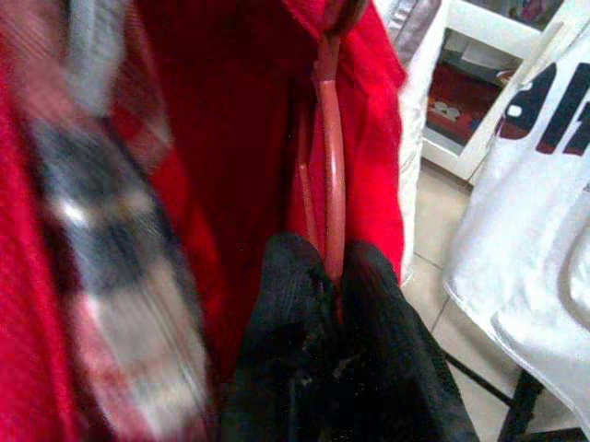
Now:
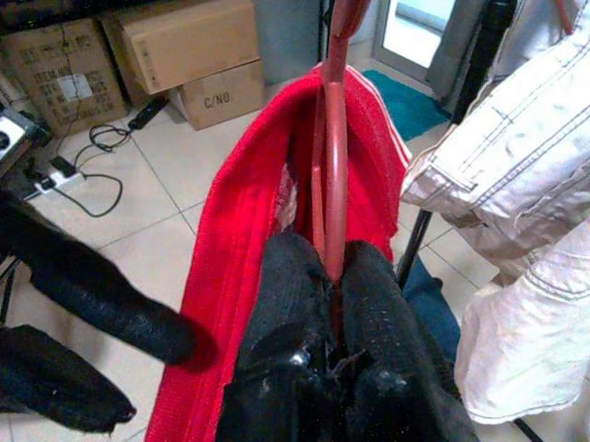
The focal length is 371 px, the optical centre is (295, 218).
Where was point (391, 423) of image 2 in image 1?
on the gripper
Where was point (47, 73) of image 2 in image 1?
out of view
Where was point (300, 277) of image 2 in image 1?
on the gripper
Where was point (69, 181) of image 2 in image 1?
out of view
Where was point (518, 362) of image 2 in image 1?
hidden
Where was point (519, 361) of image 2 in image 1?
hidden
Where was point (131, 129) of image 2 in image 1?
out of view
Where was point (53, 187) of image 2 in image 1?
out of view
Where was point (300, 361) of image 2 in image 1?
moved
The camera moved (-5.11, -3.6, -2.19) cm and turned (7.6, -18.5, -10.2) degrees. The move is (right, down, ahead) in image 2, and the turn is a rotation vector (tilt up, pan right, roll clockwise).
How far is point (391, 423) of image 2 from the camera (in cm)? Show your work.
Match in image 1: it moves with the camera, so can't triangulate
Estimated depth ≈ 5.5 cm
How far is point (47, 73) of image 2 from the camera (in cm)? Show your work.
Match in image 1: out of view, so can't triangulate
Estimated depth ≈ 133.1 cm
